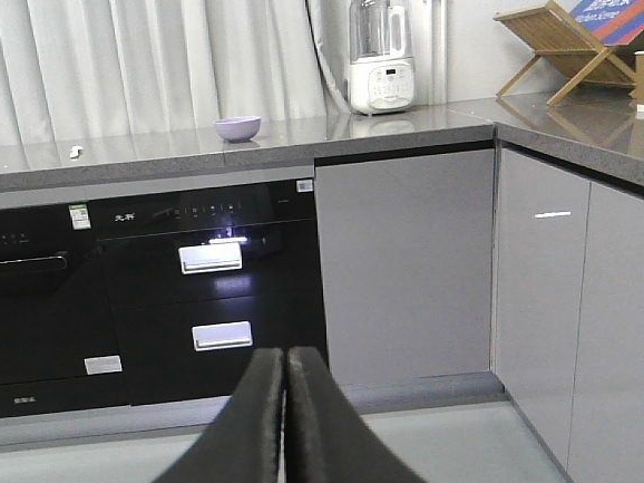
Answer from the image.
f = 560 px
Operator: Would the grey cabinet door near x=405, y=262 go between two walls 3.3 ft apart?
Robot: Yes
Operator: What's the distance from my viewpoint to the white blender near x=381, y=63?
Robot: Approximately 5.5 ft
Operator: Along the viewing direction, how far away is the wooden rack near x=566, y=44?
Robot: Approximately 5.0 ft
